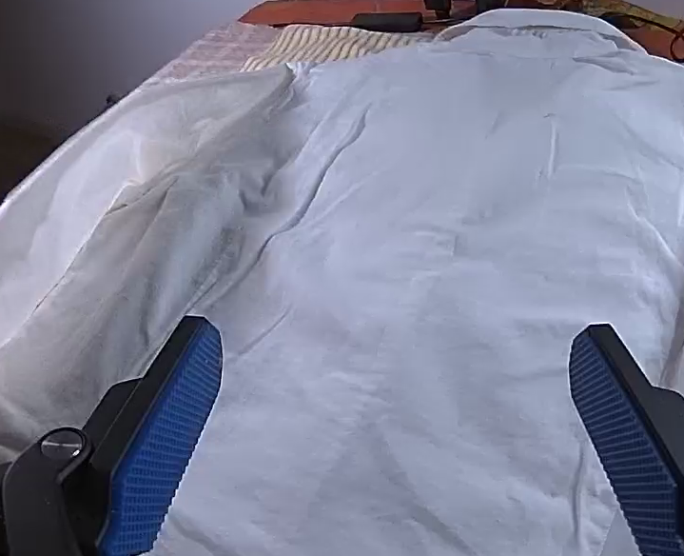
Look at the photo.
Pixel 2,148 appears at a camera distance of 1.383 metres.
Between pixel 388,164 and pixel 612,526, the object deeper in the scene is pixel 388,164.
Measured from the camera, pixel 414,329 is 0.271 metres away.
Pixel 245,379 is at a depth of 0.274 metres.
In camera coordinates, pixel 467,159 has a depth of 0.338 metres.
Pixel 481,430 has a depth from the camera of 0.230 metres.
